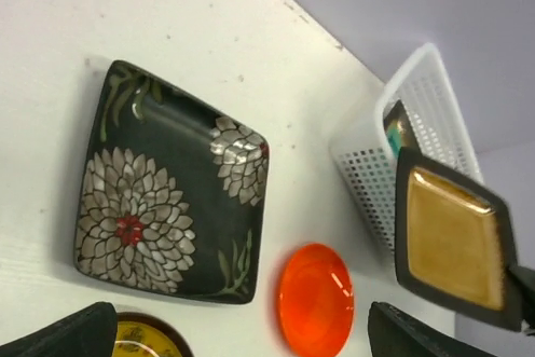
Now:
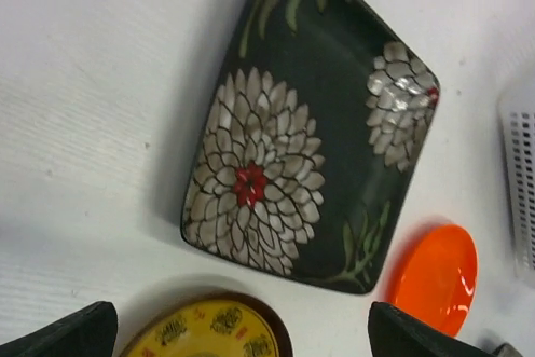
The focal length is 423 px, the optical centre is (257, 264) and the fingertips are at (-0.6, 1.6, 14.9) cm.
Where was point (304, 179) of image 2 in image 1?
[175, 221]
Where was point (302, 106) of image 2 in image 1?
[161, 169]
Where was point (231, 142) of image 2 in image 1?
[107, 200]
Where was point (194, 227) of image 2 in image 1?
[86, 261]
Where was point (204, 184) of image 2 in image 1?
[90, 231]
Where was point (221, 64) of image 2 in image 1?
[87, 147]
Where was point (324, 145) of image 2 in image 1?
[185, 195]
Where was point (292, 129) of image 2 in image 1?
[157, 186]
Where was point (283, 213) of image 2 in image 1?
[162, 248]
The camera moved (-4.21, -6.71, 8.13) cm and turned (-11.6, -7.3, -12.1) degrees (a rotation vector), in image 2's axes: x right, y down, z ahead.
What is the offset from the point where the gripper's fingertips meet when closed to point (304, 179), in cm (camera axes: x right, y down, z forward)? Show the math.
Match in image 1: (175, 221)
Lens distortion: small
With the camera's turn undone = (175, 221) rotated by (11.6, 7.3, 12.1) degrees = (248, 122)
Parallax in y = 122 − 179 = -57 px
Pixels from centre = 122 − 264 = -142 px
Depth = (focal length × move down − pixels from centre × move ahead) / parallax = (423 × (-6.71) − (-142) × 8.13) / (-57) = (-2838.33 − (-1154.46)) / (-57) = -1683.87 / (-57) = 29.5 cm
Right of the camera = (x − centre x) × depth / focal length = (304 − 257) × 29.5 / 423 = 3.3 cm
Down from the camera = (y − centre y) × depth / focal length = (179 − 264) × 29.5 / 423 = -5.9 cm
From the fingertips = (right, down, depth) − fingertips = (3.3, -5.9, 29.5) − (-0.6, 1.6, 14.9) = (3.9, -7.5, 14.6) cm
Between the fingers? no
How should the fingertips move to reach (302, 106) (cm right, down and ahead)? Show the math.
Match in image 1: (161, 169)
Lens distortion: small
With the camera's turn undone = (161, 169) rotated by (11.6, 7.3, 12.1) degrees = (244, 63)
Parallax in x = 244 − 302 = -58 px
Pixels from centre = 244 − 257 = -13 px
Depth = (focal length × move right − pixels from centre × move ahead) / parallax = (423 × (-4.21) − (-13) × 8.13) / (-58) = (-1780.83 − (-105.69)) / (-58) = -1675.14 / (-58) = 28.9 cm
Right of the camera = (x − centre x) × depth / focal length = (302 − 257) × 28.9 / 423 = 3.1 cm
Down from the camera = (y − centre y) × depth / focal length = (106 − 264) × 28.9 / 423 = -10.8 cm
From the fingertips = (right, down, depth) − fingertips = (3.1, -10.8, 28.9) − (-0.6, 1.6, 14.9) = (3.7, -12.4, 14.0) cm
Between the fingers? no
